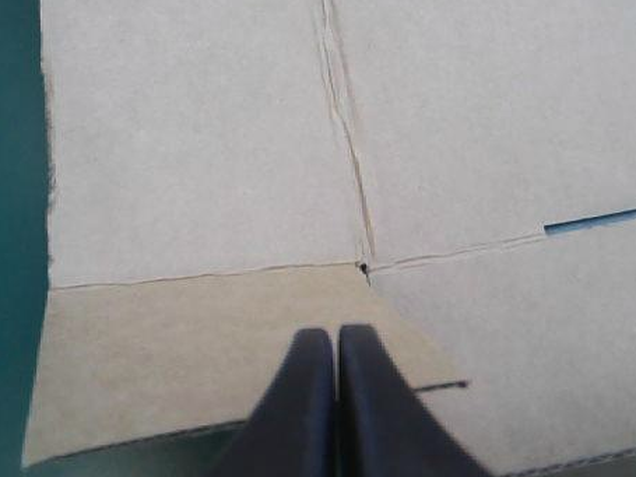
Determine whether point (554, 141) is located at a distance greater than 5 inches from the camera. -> yes
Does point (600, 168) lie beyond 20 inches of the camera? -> no
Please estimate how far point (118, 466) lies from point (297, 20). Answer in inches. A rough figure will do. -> 7
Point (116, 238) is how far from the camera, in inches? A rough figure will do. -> 10
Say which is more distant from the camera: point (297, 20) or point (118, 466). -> point (297, 20)
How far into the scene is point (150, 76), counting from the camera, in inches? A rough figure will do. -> 10
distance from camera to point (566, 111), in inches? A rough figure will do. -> 9
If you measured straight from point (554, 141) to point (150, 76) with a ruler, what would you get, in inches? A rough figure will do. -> 6
